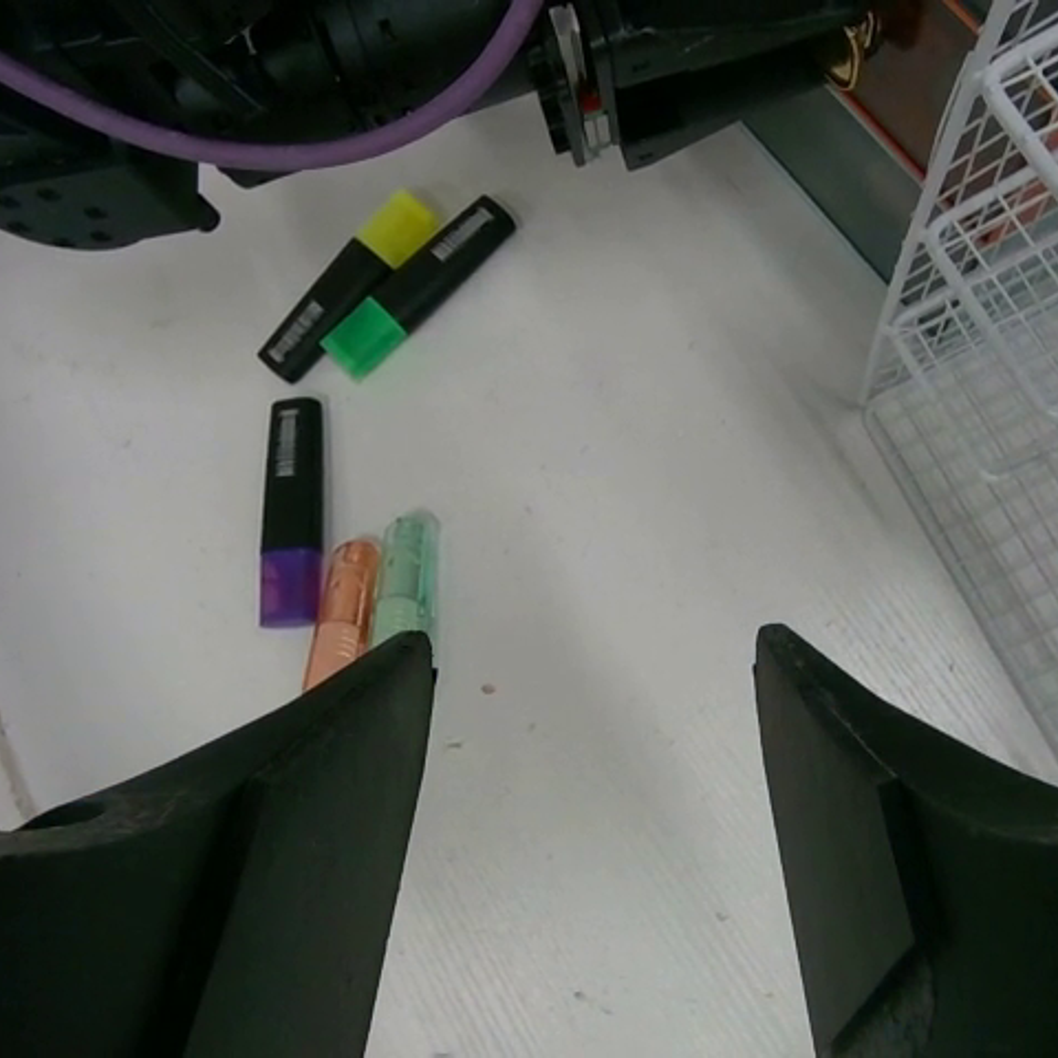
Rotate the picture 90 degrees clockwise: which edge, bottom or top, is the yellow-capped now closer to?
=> top
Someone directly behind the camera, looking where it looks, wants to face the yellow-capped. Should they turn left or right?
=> left
